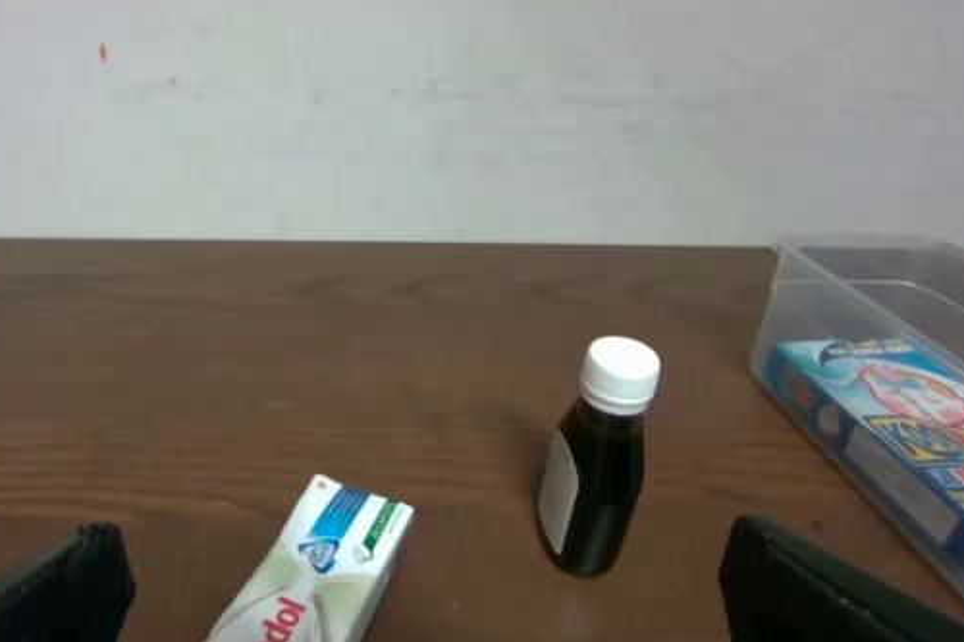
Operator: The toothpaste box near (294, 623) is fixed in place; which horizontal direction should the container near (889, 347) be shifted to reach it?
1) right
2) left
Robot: 2) left
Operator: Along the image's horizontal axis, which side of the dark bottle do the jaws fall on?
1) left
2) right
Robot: 1) left
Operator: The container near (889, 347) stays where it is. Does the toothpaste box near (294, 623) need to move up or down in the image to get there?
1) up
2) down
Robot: 1) up
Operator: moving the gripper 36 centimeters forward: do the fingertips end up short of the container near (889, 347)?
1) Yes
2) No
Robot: 2) No
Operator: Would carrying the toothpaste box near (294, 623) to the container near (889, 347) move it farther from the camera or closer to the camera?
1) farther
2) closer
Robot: 1) farther
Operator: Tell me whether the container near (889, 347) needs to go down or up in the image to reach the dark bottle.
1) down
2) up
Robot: 1) down
